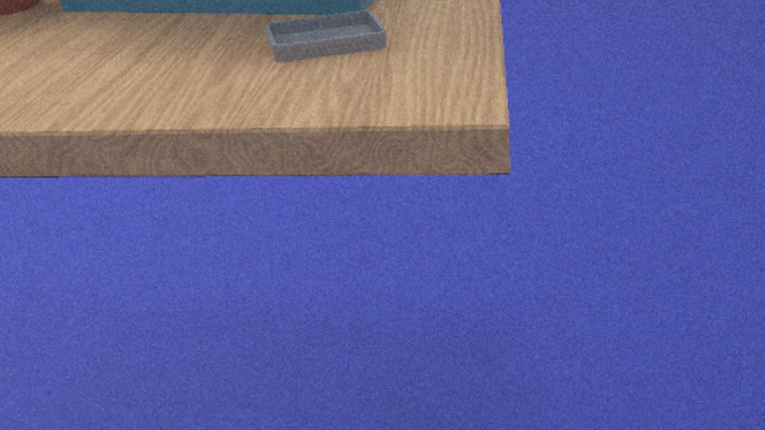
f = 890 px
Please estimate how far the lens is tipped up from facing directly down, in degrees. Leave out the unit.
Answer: 61
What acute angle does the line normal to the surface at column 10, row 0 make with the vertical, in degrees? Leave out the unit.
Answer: 48
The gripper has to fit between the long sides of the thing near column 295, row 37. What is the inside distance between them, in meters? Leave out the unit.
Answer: 0.054
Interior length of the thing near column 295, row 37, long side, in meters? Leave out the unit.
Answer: 0.074
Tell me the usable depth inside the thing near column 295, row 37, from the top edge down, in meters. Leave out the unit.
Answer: 0.009
